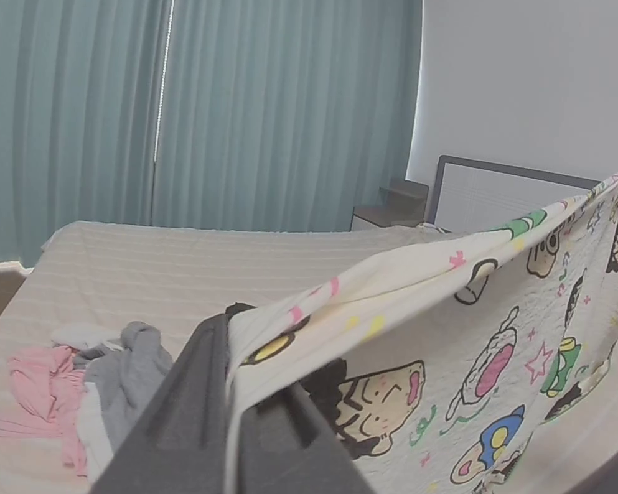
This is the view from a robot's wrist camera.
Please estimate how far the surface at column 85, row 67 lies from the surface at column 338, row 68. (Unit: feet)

roughly 4.7 feet

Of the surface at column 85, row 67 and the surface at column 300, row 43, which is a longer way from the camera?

the surface at column 300, row 43

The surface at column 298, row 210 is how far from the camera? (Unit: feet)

roughly 6.5 feet

